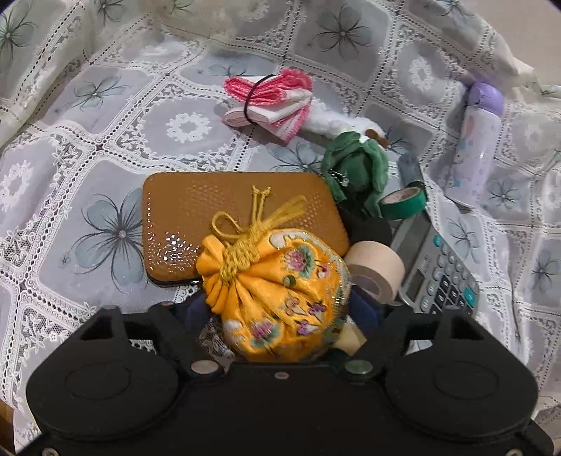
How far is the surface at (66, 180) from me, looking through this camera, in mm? 149 mm.
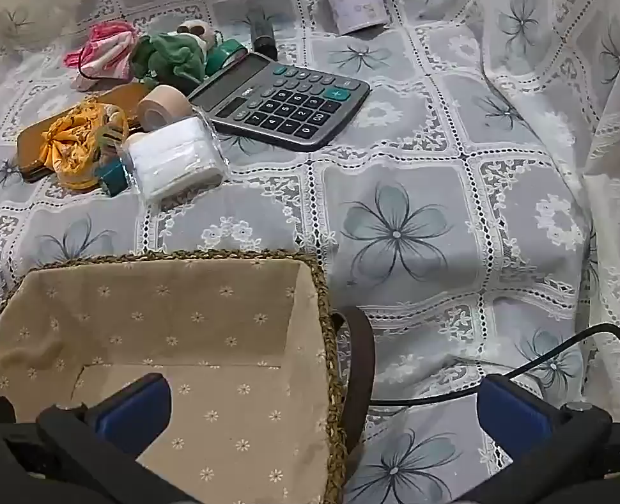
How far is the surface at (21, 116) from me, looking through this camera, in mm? 497 mm.
